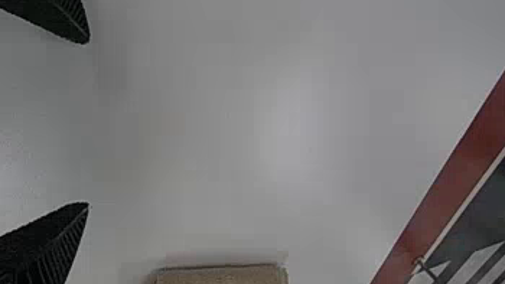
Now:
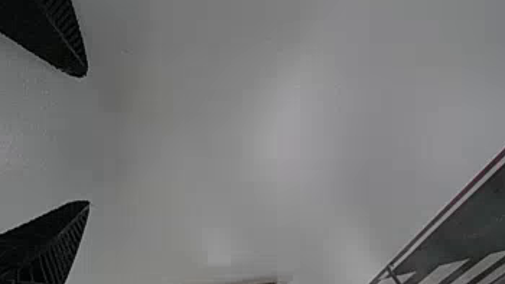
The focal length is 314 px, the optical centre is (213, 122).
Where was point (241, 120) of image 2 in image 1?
[158, 62]
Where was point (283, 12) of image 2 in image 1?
out of view
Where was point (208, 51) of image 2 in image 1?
out of view
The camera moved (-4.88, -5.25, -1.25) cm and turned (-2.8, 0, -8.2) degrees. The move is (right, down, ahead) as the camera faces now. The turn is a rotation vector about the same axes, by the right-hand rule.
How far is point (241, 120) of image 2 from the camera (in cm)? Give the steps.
In image 1: (158, 62)
Lens distortion: small
Without the rotation = (158, 62) rotated by (2.8, 0, 8.2) degrees = (168, 39)
Shift in y = 39 - 120 = -81 px
Pixels from centre = 39 - 122 = -83 px
Depth = (focal length * move down - pixels from centre * move ahead) / shift = (314 * (-5.25) - (-83) * (-1.25)) / (-81) = (-1648.5 - 103.75) / (-81) = -1752.25 / (-81) = 21.6 cm
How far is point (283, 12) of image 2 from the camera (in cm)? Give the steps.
In image 1: out of view, so can't triangulate
Estimated depth ~ 17.2 cm
